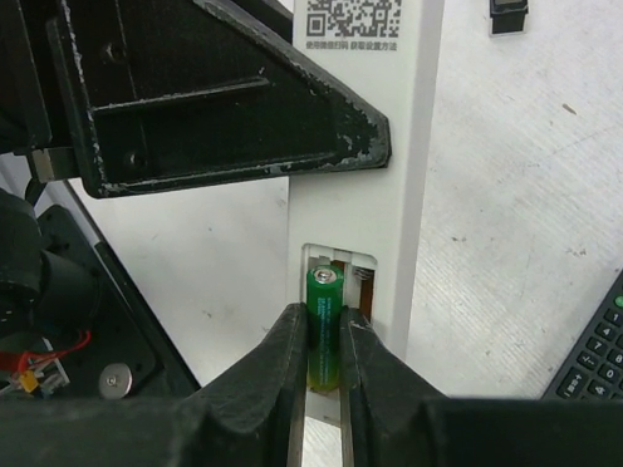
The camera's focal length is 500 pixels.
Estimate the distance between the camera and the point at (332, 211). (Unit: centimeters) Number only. 13.7
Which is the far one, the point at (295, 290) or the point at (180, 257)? point at (180, 257)
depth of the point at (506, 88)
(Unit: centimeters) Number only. 38.5
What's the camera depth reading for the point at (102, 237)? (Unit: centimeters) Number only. 45.6
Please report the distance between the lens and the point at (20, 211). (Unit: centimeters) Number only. 33.4
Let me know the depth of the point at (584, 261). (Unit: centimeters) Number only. 32.3
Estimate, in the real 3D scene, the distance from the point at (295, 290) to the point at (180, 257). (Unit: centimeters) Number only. 29.0
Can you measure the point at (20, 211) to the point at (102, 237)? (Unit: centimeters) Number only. 12.3
